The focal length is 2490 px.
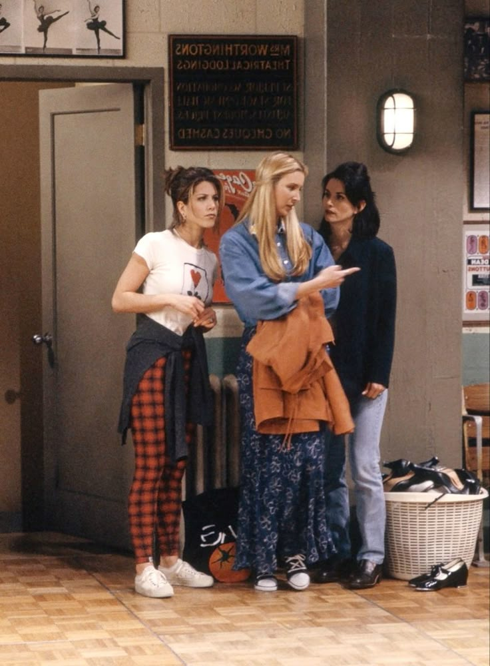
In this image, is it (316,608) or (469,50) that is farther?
(469,50)

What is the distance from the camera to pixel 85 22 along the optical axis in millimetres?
9867

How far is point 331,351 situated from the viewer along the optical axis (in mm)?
9523

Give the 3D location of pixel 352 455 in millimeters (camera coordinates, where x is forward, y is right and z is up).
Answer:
(9539, 411, -470)

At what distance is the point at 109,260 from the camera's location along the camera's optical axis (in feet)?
34.5

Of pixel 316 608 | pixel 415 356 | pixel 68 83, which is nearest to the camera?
pixel 316 608

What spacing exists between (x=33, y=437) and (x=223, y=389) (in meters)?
2.68

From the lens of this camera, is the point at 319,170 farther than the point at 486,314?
No

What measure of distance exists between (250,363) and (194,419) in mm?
324

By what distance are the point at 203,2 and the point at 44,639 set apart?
3.30 metres

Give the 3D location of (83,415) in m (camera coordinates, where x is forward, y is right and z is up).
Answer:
(10.96, -0.71, -0.36)

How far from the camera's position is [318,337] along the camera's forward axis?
8.80m

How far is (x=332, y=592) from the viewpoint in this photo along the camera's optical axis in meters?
9.23

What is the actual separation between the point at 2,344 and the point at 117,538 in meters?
1.82

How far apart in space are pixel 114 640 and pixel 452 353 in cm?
298

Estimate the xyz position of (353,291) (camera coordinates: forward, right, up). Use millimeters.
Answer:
(9383, 410, 157)

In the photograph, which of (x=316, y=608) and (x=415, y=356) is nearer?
(x=316, y=608)

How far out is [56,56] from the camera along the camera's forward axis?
9883mm

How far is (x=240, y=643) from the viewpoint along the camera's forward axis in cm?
776

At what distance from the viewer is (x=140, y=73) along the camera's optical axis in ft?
32.8

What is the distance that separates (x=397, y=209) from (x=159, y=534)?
1749mm

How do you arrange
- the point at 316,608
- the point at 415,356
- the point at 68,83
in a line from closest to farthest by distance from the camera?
the point at 316,608
the point at 415,356
the point at 68,83

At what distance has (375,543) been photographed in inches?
374
